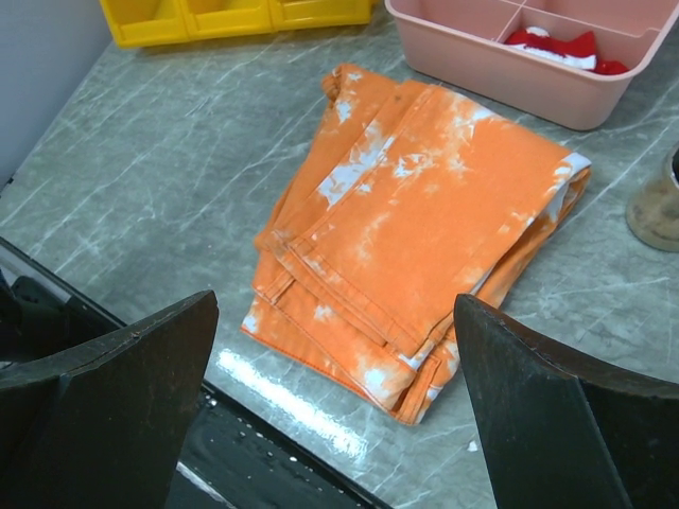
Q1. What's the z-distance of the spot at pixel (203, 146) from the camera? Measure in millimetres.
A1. About 510 millimetres.

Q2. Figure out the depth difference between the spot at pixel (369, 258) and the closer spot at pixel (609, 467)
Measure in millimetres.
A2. About 311 millimetres.

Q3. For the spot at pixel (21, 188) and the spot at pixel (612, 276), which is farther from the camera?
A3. The spot at pixel (21, 188).

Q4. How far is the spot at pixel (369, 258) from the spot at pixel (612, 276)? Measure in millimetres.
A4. About 204 millimetres.

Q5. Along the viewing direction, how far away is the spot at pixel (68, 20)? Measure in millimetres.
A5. About 609 millimetres.

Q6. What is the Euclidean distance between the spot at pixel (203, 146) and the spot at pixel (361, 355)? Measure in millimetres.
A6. About 330 millimetres.

